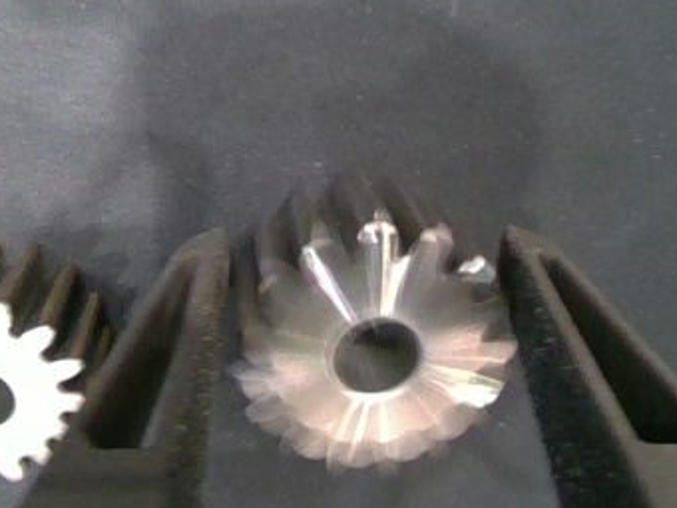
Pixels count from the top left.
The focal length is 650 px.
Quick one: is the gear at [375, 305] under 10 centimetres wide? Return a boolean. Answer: true
